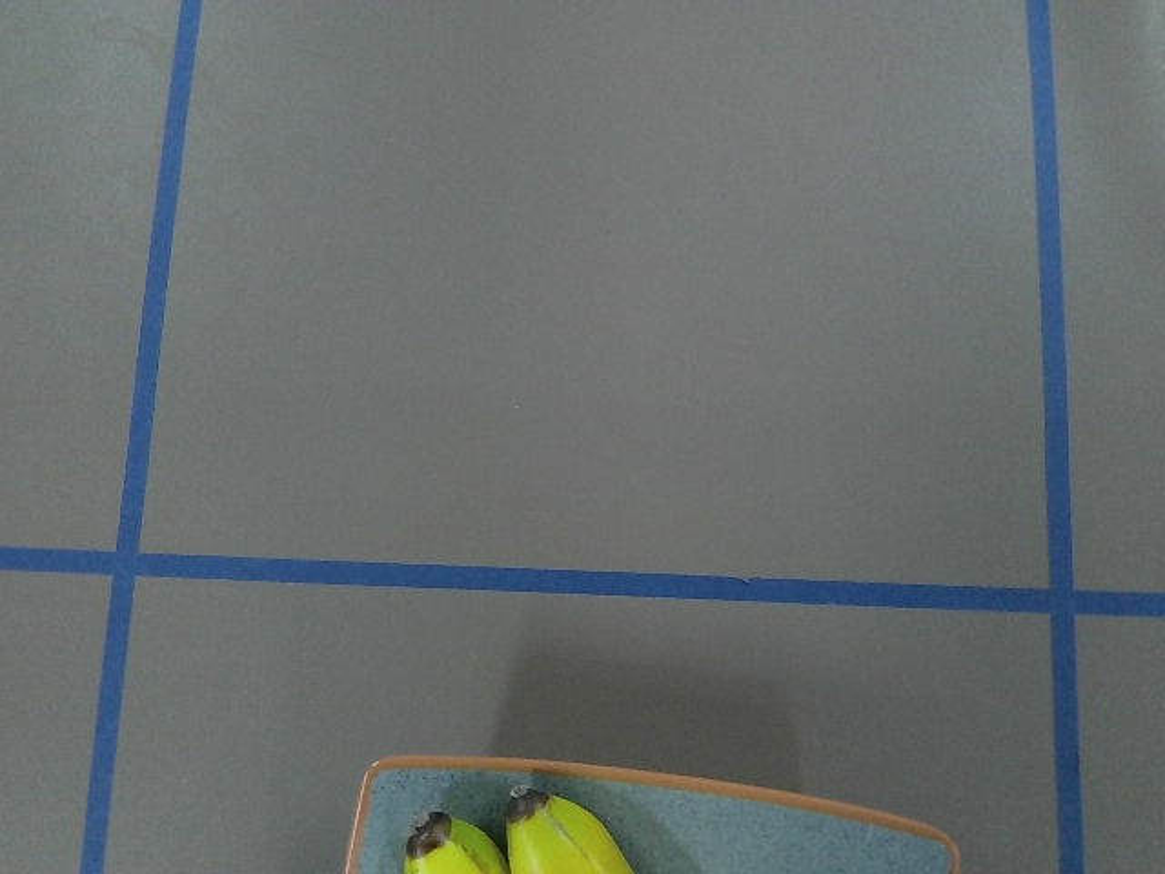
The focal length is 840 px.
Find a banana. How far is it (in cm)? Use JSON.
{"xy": [556, 836], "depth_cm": 28.2}
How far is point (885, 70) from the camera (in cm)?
39.2
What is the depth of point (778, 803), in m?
0.294
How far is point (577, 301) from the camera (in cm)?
38.3
